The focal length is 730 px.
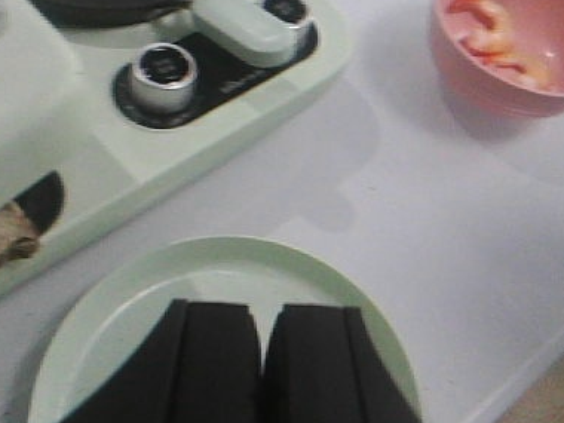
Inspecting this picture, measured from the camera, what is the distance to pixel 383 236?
441mm

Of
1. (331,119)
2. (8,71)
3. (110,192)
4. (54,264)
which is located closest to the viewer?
(8,71)

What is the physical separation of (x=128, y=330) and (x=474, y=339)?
192 millimetres

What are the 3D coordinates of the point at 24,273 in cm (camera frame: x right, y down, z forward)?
(-12.0, 2.9, 34.0)

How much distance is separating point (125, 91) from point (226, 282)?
11.6cm

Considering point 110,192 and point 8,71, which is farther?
point 110,192

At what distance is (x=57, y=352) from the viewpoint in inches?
13.51

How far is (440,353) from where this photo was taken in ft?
1.33

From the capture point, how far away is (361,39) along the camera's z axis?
53.1cm

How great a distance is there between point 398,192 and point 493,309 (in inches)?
3.58

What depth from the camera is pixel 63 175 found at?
35.0 cm

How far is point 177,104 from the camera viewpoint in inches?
14.77

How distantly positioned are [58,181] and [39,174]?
2.02 inches

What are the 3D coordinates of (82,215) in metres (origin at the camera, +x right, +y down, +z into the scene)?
(-0.094, 0.002, 0.341)

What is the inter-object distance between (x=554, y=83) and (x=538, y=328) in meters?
0.19

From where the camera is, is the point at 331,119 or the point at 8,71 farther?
the point at 331,119

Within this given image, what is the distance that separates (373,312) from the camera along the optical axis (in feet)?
1.27

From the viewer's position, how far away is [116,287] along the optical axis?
36.9cm

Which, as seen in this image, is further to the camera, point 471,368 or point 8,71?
point 471,368

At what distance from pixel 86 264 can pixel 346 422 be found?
1.065 ft

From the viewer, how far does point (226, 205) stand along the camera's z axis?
1.411 ft

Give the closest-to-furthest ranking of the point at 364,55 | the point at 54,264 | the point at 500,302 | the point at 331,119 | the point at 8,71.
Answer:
the point at 8,71 → the point at 54,264 → the point at 500,302 → the point at 331,119 → the point at 364,55

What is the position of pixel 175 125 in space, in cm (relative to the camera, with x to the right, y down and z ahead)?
(-5.5, -4.5, 37.7)
